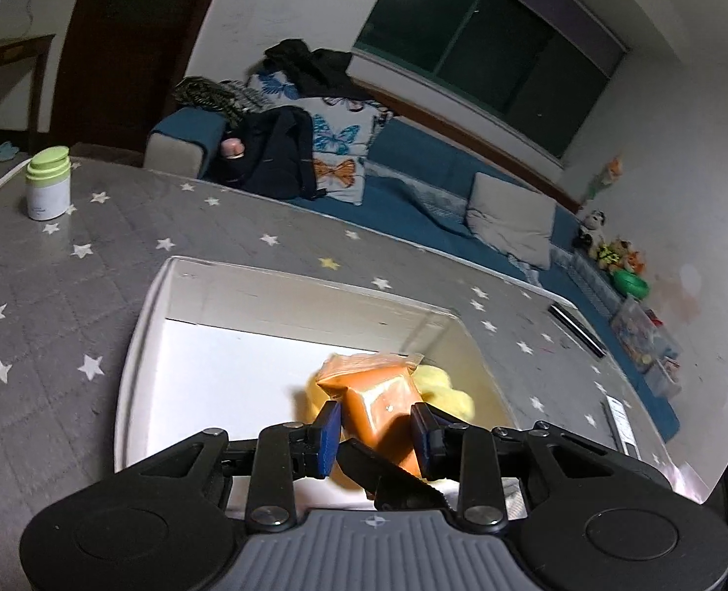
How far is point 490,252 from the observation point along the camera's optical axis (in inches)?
73.01

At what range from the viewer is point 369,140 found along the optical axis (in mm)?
1591

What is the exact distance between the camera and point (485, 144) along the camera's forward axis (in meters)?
2.108

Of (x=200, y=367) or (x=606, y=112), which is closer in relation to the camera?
(x=200, y=367)

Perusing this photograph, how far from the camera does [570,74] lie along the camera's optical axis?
89.20 inches

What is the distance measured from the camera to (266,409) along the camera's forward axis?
0.271 m

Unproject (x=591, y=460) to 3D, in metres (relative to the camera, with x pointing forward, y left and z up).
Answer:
(0.071, -0.056, -0.040)

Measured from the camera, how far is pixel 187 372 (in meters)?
0.263

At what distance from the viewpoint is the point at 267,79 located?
1381 mm

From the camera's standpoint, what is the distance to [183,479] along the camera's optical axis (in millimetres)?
65

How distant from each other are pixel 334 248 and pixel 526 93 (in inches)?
109.82

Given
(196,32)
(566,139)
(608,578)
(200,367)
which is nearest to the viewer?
(608,578)

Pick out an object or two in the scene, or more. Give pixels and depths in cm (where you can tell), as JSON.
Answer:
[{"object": "blue sofa", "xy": [424, 173], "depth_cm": 191.5}, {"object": "green lid", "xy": [48, 183]}, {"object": "open white container", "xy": [143, 321], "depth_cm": 20.1}, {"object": "grey star-patterned table", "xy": [227, 222], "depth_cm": 45.6}, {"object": "orange snack packet", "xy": [374, 399], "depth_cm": 15.6}]

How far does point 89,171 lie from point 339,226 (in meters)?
0.420

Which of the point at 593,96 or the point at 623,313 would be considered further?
the point at 593,96

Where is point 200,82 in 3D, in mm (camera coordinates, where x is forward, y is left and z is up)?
(1160, 644, 845)

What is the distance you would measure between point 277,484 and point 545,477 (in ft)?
0.194

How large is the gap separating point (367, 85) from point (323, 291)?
211.0 centimetres
